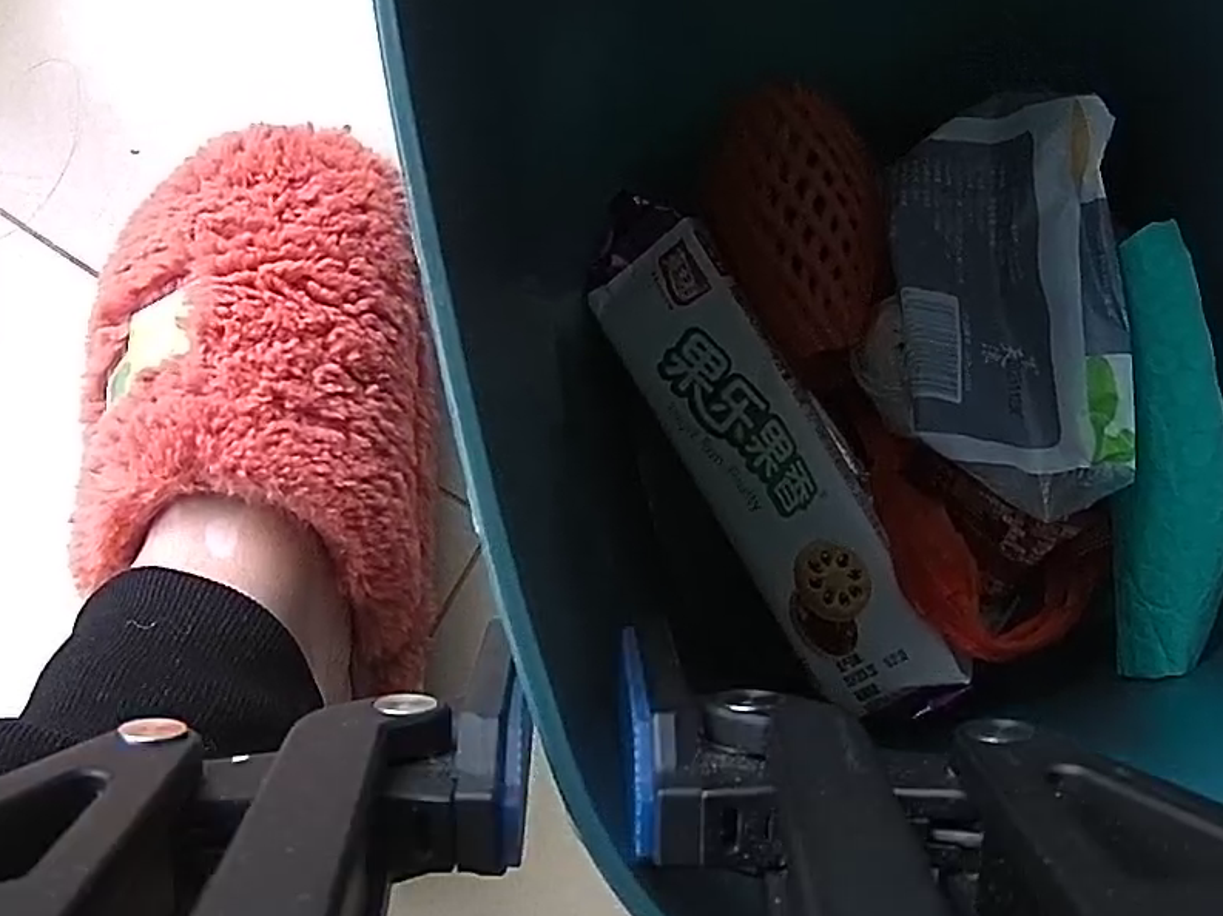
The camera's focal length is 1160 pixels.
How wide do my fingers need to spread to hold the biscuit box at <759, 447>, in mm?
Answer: I'd say 45 millimetres.
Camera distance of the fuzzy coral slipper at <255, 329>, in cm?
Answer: I'd estimate 36.5 centimetres.
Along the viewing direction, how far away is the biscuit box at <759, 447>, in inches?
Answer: 14.2 inches.
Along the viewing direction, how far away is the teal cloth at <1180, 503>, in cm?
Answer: The camera is 30.6 centimetres from the teal cloth at <1180, 503>.
